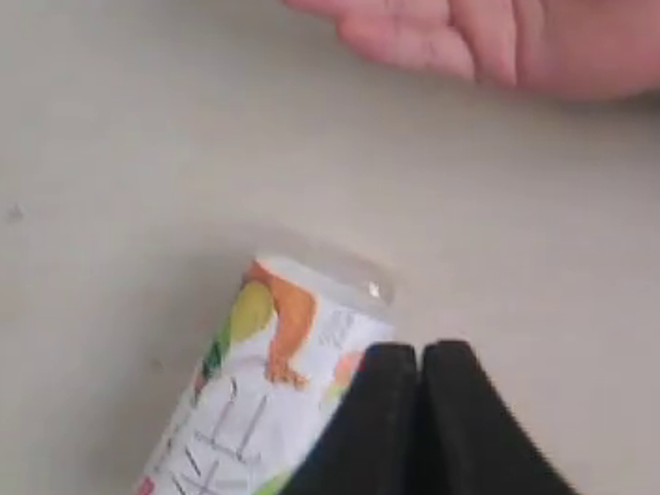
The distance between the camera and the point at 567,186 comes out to 38.3 cm.
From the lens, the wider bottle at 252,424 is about 35.0 cm away.
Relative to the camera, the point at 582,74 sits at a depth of 30.5 cm.
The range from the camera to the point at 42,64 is 46.0 cm.
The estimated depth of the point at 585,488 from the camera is 37.6 cm.
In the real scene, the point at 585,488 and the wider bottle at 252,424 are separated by 13.7 cm, point to point.
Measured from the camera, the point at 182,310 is 43.1 cm away.
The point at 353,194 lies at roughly 41.0 cm from the camera.
